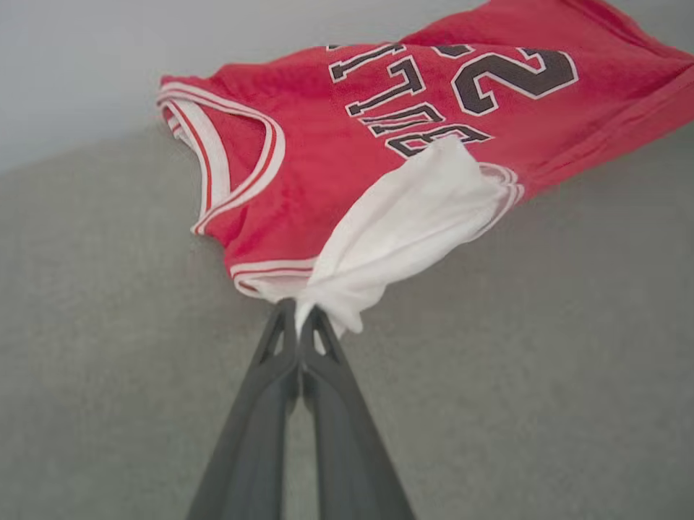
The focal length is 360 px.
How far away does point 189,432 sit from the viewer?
189 millimetres

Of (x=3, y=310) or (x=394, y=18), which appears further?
(x=394, y=18)

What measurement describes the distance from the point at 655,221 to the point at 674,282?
1.86 inches

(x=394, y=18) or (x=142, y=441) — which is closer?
(x=142, y=441)

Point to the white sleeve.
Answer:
(414, 217)

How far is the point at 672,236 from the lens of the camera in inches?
10.26

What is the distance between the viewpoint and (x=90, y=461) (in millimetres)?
180

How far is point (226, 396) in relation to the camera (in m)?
0.199

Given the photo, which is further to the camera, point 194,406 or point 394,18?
point 394,18

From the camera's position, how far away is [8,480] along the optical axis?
17.2 cm

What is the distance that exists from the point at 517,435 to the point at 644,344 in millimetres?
99

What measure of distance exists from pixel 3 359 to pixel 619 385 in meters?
0.380

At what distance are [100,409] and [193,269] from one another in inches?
3.99

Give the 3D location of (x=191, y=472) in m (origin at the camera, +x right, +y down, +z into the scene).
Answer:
(-0.082, 0.114, 0.181)

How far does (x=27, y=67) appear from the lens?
0.267m

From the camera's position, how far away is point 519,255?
247 mm

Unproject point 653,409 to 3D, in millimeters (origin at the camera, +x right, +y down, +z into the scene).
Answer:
(169, 83, 209)

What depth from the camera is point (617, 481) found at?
7.64 inches
